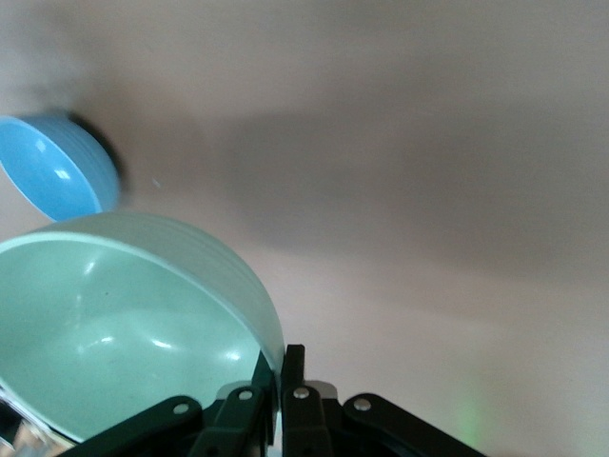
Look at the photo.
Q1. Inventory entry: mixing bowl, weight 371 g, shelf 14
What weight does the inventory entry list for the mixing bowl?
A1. The entry lists a weight of 371 g.

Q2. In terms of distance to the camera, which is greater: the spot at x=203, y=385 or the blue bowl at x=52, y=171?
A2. the blue bowl at x=52, y=171

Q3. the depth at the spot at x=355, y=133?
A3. approx. 27.0 centimeters

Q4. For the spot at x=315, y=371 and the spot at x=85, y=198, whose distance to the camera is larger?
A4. the spot at x=315, y=371

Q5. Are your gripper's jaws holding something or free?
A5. Holding a bowl's rim

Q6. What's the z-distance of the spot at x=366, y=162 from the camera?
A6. approx. 27.9 centimeters

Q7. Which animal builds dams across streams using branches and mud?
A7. Beavers build dams across streams using branches and mud.

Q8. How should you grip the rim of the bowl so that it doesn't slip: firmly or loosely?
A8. Firmly

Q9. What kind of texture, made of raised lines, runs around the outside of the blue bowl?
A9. Ridges

